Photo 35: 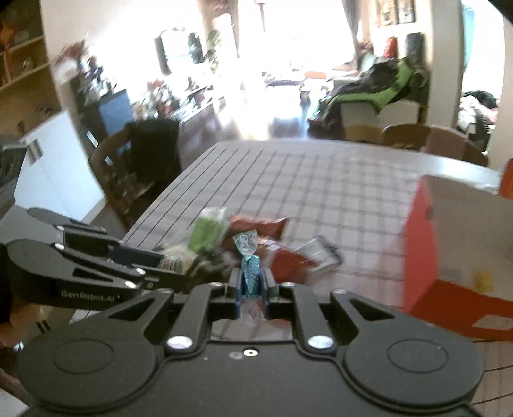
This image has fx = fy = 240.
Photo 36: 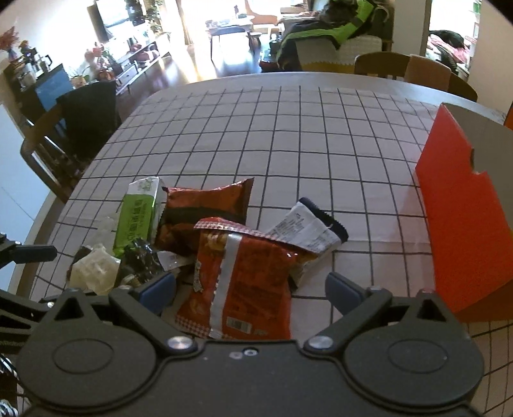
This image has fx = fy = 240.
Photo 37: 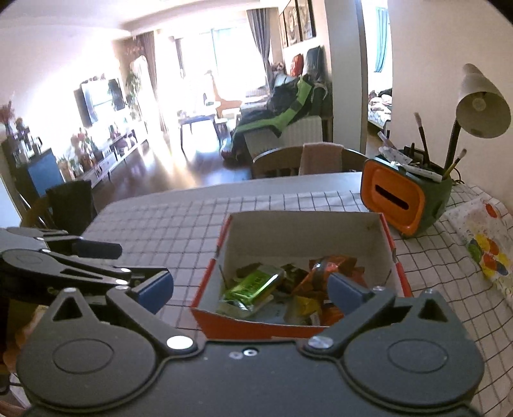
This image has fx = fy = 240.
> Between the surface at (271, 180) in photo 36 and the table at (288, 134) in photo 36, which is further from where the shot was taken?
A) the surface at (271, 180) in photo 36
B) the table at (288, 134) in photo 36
B
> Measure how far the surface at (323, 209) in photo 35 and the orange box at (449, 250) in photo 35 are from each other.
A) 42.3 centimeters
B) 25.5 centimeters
B
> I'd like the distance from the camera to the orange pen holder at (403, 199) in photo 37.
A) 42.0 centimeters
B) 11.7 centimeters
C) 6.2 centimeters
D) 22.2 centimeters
A
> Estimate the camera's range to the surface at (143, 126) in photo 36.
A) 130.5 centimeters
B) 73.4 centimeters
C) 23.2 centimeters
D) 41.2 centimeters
D
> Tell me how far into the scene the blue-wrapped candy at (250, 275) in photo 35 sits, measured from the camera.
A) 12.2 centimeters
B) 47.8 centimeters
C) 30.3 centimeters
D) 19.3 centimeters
A
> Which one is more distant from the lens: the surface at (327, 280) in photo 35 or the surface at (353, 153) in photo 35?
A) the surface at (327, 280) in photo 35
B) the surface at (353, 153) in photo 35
B
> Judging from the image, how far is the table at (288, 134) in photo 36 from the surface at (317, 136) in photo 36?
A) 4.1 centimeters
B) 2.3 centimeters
A
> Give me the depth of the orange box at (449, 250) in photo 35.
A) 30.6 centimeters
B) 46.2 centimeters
A
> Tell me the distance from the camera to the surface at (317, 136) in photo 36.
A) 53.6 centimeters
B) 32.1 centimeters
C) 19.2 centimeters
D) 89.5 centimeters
B
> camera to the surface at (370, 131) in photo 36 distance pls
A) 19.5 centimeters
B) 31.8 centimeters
B
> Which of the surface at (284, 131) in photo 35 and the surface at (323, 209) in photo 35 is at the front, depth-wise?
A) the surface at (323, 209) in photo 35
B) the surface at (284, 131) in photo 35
A
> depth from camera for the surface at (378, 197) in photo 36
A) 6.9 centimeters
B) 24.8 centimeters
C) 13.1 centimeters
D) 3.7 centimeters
B
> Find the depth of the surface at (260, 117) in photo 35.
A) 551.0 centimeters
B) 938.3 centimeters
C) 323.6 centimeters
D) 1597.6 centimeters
C
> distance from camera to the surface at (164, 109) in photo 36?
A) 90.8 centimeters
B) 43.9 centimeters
B
